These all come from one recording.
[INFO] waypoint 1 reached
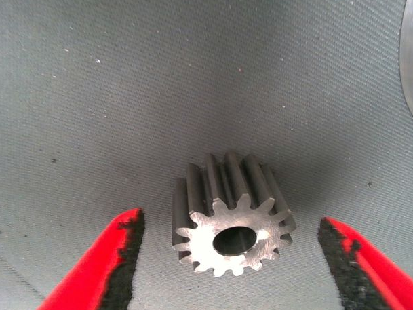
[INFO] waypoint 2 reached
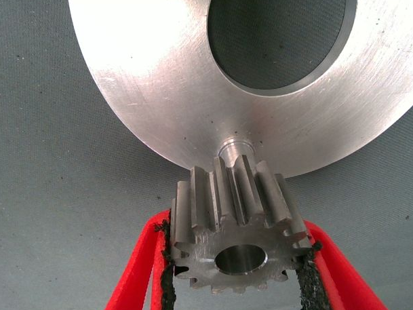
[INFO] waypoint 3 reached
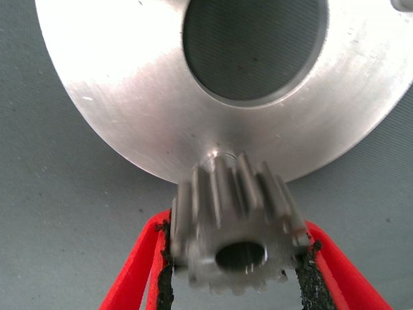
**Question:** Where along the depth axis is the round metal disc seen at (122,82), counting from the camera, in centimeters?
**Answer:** 9.1cm

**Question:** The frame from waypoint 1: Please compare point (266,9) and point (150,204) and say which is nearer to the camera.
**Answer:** point (266,9)

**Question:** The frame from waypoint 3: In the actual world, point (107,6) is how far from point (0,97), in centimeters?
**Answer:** 5.4cm

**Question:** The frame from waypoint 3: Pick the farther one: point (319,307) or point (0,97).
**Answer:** point (0,97)

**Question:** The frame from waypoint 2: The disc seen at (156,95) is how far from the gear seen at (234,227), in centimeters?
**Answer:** 5.7cm

